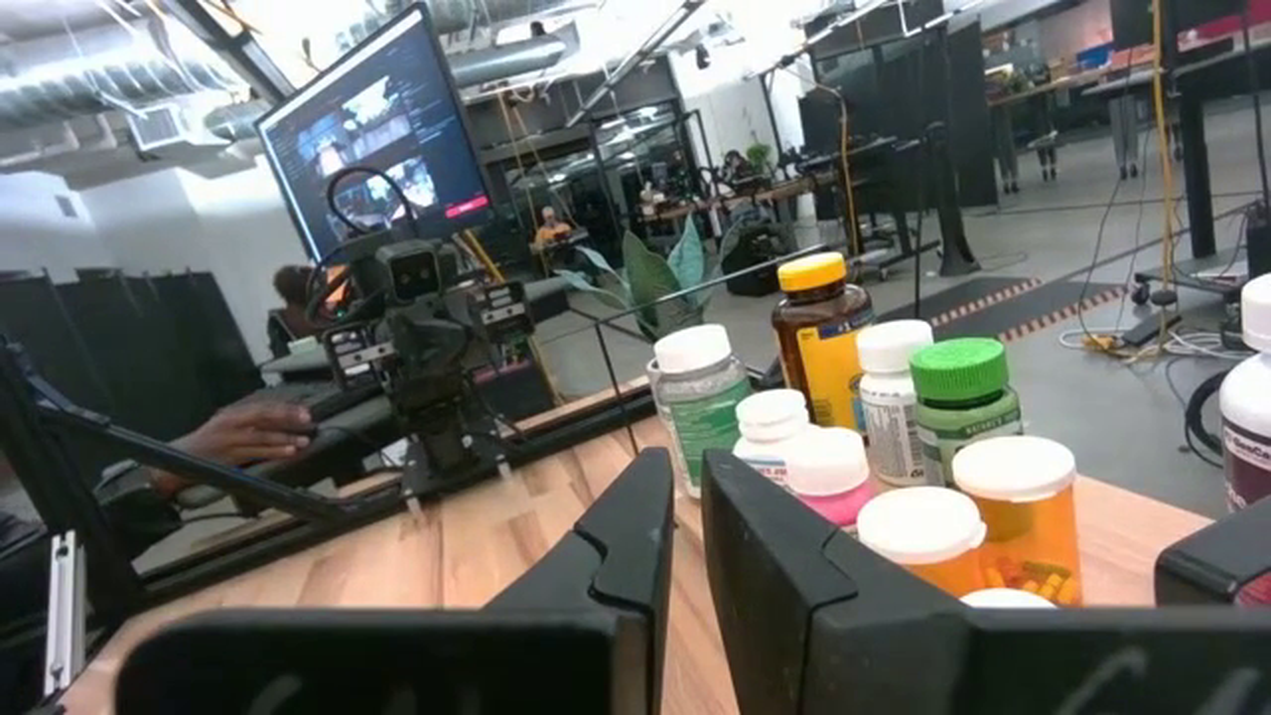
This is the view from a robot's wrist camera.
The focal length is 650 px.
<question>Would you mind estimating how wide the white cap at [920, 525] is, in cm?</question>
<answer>4.3</answer>
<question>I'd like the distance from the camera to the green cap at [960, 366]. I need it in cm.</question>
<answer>30.5</answer>
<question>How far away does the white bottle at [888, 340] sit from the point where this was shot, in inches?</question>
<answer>14.9</answer>
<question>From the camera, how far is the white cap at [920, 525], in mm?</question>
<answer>238</answer>
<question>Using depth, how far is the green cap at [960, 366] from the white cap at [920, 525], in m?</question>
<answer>0.102</answer>
